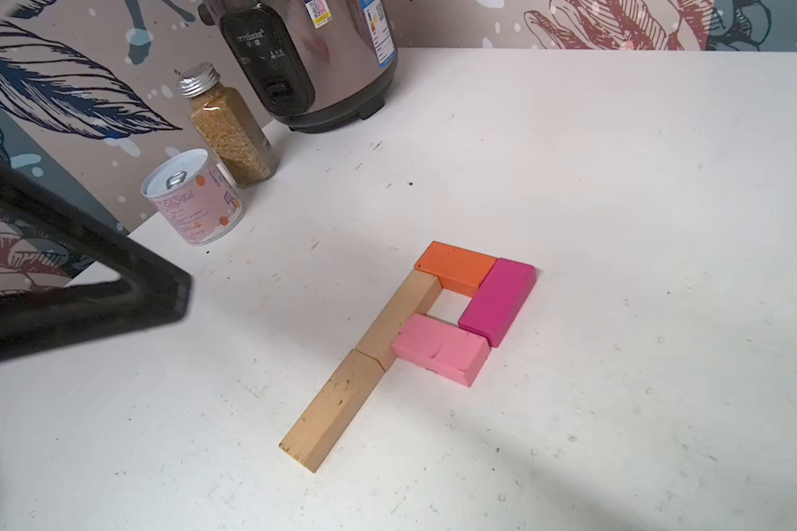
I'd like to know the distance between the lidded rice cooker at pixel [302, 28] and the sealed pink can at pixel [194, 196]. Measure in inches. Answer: 7.7
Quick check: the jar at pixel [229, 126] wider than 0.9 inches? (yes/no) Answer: Yes
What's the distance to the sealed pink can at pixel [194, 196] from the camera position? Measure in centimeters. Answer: 42.9
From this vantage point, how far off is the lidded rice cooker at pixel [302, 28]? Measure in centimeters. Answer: 44.2
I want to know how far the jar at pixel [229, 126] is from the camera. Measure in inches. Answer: 18.2
